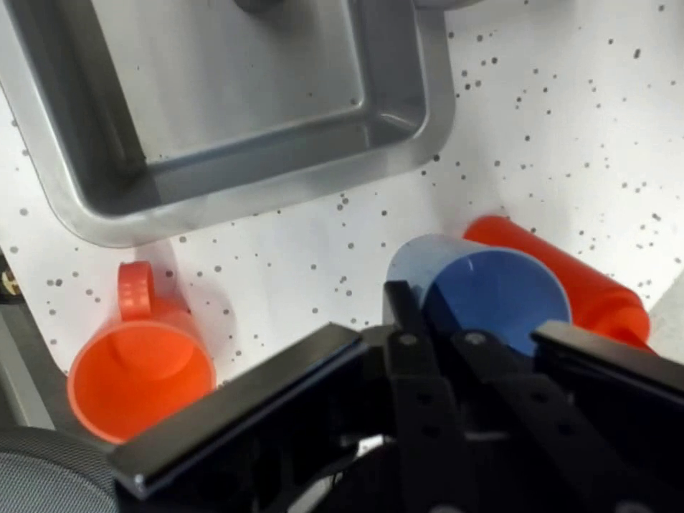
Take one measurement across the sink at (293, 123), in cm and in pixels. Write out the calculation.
Physical span ≈ 18.0 cm
Edges: (21, 123), (452, 123)
Span in the image = 452 - 21 = 431 px
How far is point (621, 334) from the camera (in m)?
0.188
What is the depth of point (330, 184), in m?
0.239
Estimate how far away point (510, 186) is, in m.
0.263
